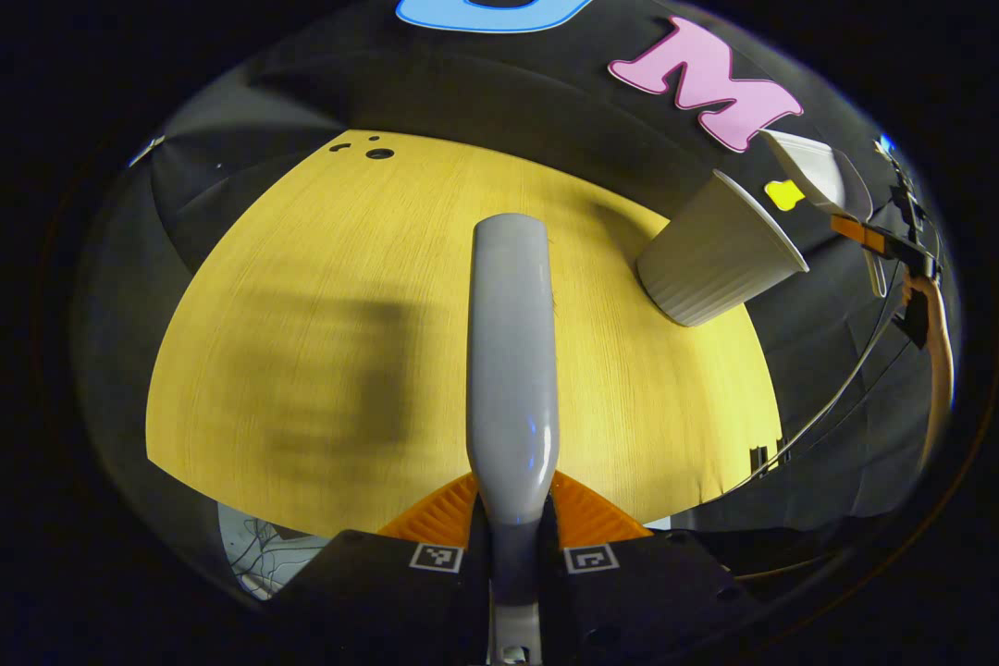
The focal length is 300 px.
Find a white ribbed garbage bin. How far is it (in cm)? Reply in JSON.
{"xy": [716, 254], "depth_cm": 32.6}
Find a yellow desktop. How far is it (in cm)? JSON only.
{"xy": [295, 305], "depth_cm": 24.8}
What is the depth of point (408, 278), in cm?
31.2
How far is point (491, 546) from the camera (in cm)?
8.8
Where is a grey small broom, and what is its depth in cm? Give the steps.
Location: (511, 369)
Endpoints: (467, 438), (558, 438)
Size in pixels = 558 - 467 = 91 px
True size ≈ 3.4 cm
Depth = focal length × true size / size in pixels = 300 × 3.4 / 91 = 11.2 cm
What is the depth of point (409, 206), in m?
0.366
